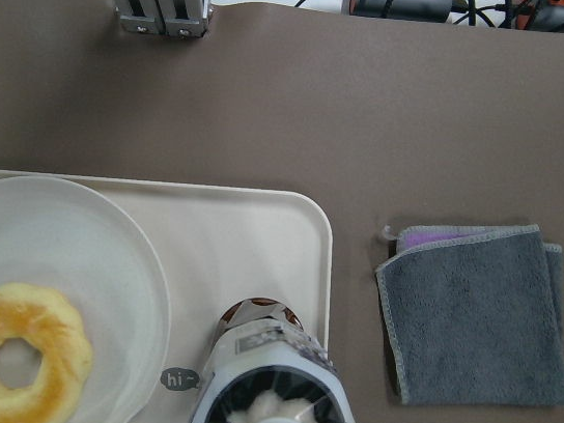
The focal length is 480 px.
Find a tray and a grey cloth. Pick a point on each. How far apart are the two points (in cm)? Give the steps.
Tray: pixel (230, 246), depth: about 35.9 cm
Grey cloth: pixel (470, 295), depth: about 35.0 cm
Difference across the image: about 17.8 cm
Depth difference = 35.9 - 35.0 = 0.9 cm
Distance = sqrt(difference across the image^2 + depth difference^2) = sqrt(17.8^2 + 0.9^2) = 17.8 cm
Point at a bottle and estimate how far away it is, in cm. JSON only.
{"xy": [272, 386], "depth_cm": 17.8}
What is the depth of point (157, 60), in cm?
38.0
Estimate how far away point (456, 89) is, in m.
0.38
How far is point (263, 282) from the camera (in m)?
0.36
